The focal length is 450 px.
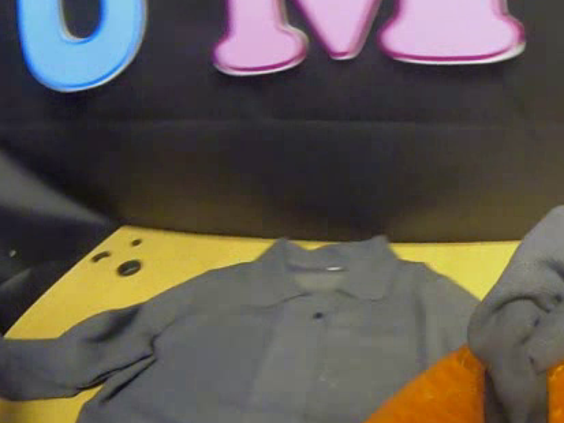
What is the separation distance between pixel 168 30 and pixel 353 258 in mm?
450

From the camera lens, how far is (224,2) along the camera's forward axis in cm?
49.4

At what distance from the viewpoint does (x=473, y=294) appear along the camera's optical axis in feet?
1.698

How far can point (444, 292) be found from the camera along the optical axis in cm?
50.7

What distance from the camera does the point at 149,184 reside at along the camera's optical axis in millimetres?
775

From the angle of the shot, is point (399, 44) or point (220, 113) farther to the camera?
point (220, 113)

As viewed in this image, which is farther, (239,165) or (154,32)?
(239,165)

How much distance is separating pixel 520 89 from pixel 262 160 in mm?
375

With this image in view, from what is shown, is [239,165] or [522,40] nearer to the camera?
[522,40]

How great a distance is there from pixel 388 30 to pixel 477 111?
0.503 feet

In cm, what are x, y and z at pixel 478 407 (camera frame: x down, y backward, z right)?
(6.0, -9.7, 4.3)

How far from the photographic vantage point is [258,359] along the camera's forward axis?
0.514m

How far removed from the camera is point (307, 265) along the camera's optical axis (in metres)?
0.667

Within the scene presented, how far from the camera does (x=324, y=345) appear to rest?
51.6 cm

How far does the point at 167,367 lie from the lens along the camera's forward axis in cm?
53.2

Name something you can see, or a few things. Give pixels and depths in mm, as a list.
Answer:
- grey collared shirt (271, 359): 511 mm

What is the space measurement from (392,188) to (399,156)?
66 mm

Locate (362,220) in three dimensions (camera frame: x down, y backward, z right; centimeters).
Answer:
(1.5, -66.6, 12.4)
